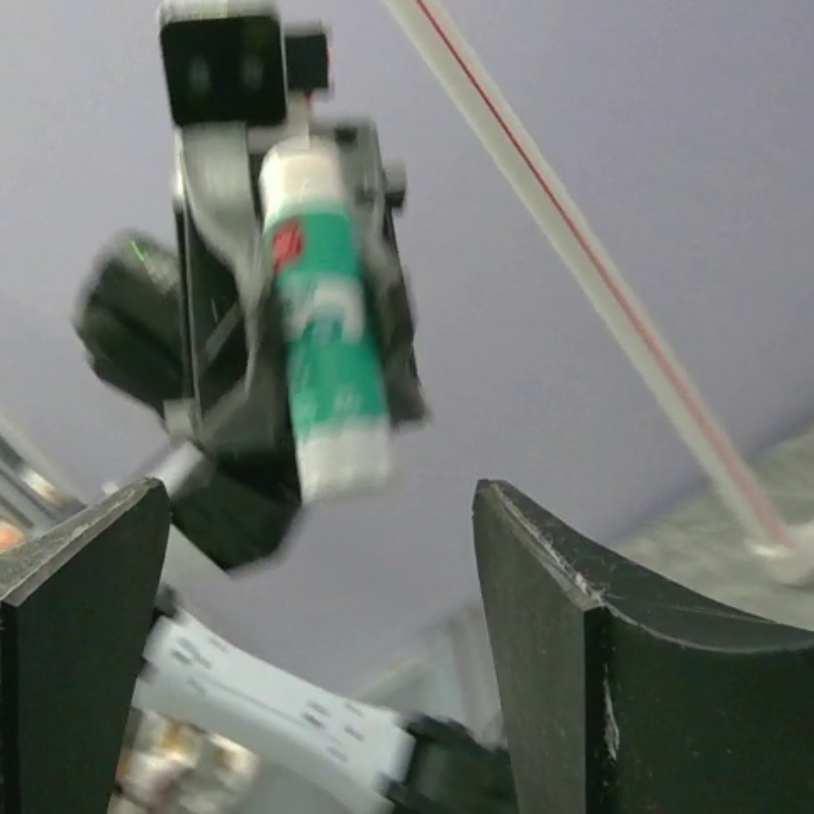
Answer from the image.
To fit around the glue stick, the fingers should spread 16 millimeters.
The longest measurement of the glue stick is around 79 millimeters.
